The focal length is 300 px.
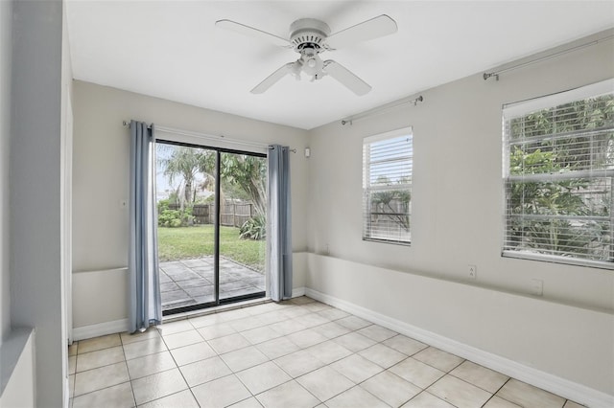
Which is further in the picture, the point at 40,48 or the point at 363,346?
the point at 363,346

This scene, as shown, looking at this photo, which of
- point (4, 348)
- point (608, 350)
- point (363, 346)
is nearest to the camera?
point (4, 348)

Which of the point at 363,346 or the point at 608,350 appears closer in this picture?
the point at 608,350

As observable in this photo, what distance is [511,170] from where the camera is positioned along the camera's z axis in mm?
2611

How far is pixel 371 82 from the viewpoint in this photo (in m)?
3.05

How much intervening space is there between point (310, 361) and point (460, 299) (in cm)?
149

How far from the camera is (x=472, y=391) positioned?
2.26 metres

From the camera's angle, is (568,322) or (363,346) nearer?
(568,322)

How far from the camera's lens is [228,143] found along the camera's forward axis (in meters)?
4.05

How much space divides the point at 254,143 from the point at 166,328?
2.56m

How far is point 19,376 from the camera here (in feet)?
3.36

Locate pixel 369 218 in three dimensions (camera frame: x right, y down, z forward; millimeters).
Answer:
(815, 193, 3891)

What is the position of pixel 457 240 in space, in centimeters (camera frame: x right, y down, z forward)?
(146, 36, 292)

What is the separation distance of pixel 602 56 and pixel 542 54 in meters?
0.37

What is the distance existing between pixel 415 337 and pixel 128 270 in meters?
3.13

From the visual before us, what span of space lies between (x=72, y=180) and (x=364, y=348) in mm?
3345

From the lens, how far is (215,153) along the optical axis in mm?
4016

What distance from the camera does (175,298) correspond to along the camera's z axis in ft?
12.3

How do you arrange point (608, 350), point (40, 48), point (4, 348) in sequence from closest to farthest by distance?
point (4, 348) < point (40, 48) < point (608, 350)

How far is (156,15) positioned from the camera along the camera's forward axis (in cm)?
202

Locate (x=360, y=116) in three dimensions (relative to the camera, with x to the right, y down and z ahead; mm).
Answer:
(702, -1157, 3955)

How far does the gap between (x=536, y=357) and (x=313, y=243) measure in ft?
9.81

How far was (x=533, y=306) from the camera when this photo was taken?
233 centimetres
